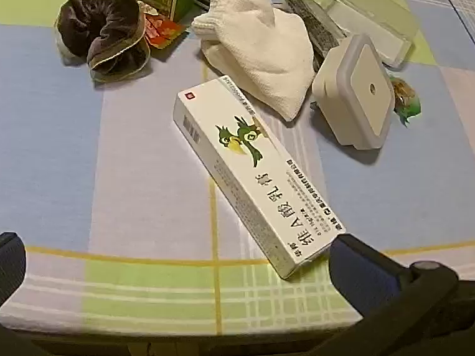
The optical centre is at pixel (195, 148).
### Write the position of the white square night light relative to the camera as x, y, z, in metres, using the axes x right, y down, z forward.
0.108, -0.022, 0.275

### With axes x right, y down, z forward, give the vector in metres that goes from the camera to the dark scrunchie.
-0.048, -0.058, 0.292

